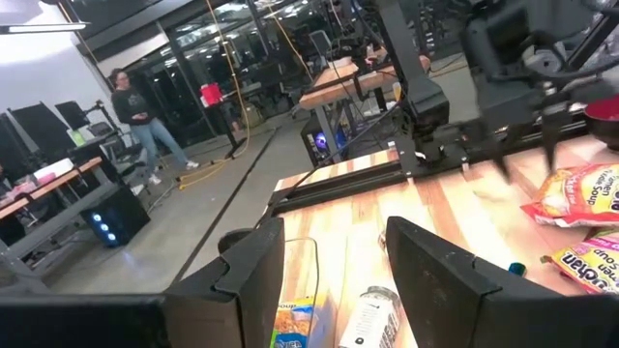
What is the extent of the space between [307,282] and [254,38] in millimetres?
4538

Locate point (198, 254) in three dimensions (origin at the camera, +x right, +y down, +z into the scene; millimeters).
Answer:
(-897, 618, 2486)

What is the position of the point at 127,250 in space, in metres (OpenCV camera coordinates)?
(-1.828, 0.731, 3.082)

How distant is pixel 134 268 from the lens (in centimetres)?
271.9

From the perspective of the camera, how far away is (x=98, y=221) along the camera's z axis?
3.15 m

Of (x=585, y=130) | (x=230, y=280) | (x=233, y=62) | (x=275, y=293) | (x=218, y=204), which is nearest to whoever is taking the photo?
(x=230, y=280)

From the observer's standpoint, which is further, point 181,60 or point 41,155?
point 181,60

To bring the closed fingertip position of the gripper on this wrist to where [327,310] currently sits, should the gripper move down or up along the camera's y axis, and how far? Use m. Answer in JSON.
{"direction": "down", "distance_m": 0.158}

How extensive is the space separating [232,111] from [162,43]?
137.5 cm

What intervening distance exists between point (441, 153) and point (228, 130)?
4.47 m

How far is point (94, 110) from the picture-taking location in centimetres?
420.7

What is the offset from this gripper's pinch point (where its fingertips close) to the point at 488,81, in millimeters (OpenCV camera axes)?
(193, -128, 246)

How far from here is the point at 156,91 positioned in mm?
4771

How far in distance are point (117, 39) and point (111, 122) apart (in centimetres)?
125.6

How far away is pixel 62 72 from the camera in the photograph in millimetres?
4150

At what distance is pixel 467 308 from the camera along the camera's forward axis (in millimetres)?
62

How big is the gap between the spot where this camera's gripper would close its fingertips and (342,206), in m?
0.56

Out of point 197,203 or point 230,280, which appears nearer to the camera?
point 230,280

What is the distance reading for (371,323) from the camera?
343mm

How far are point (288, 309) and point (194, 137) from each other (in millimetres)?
5030

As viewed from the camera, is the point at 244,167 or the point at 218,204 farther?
the point at 244,167

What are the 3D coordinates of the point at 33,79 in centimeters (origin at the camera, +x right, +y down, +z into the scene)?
(-344.0, -120.6, 383.2)

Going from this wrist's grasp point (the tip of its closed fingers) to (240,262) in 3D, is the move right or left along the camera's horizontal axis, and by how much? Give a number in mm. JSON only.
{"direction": "left", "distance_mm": 26}

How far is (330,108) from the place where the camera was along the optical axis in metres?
2.08

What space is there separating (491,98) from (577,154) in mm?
324

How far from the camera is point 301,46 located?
4.38 meters

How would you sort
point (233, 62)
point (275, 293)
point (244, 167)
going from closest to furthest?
point (275, 293), point (244, 167), point (233, 62)
